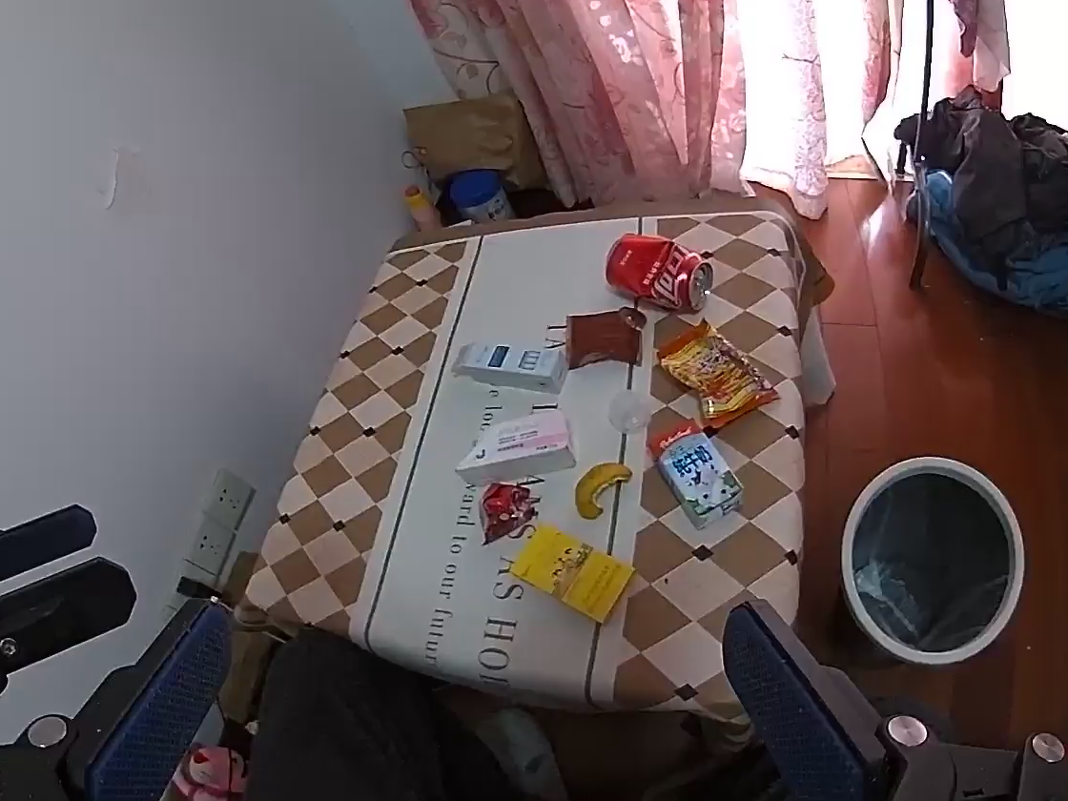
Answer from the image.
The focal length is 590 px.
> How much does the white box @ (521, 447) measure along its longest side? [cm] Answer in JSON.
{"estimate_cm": 11.2}
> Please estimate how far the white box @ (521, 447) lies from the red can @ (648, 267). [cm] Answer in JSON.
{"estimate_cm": 23.4}
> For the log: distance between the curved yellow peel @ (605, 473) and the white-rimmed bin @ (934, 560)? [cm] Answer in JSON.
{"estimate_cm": 56.1}
